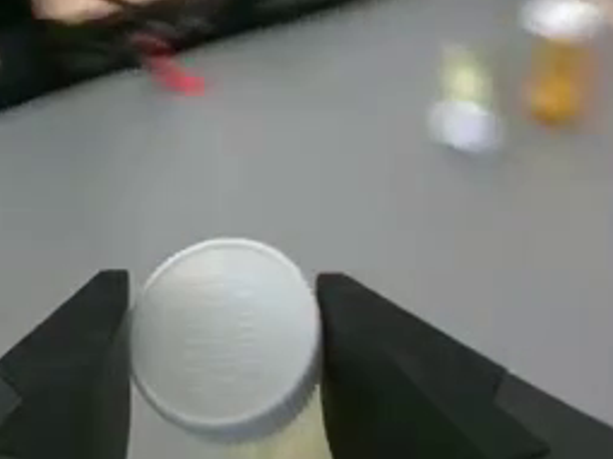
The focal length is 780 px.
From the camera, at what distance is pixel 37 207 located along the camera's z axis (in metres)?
0.42

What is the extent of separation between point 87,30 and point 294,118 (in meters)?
0.17

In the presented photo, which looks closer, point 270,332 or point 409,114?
point 270,332

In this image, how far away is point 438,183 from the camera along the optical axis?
405mm

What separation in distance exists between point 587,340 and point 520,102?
0.15 meters

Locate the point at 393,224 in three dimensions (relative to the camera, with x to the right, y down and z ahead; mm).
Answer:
(39, -3, 389)

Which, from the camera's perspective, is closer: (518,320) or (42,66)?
(518,320)

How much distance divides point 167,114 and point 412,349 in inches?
15.66

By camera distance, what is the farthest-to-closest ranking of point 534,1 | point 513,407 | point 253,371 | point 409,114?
point 534,1 > point 409,114 > point 253,371 > point 513,407

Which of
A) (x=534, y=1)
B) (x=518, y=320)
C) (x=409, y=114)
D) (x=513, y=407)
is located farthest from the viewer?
(x=534, y=1)

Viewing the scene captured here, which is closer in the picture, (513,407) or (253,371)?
(513,407)

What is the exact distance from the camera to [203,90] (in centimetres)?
47.3

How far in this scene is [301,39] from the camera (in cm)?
49.7

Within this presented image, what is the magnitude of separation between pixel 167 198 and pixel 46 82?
0.14 metres

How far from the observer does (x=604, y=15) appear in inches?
19.16

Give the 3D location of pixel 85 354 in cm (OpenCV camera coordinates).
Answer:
(-2.2, 1.3, 7.7)

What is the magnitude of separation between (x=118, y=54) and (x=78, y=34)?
39mm

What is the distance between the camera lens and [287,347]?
0.317ft

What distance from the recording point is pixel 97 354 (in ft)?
0.25

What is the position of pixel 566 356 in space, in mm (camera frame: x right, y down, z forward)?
(100, 49, 337)

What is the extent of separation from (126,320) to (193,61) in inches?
16.72

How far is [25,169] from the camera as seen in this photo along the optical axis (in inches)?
17.33

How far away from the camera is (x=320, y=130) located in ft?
1.44
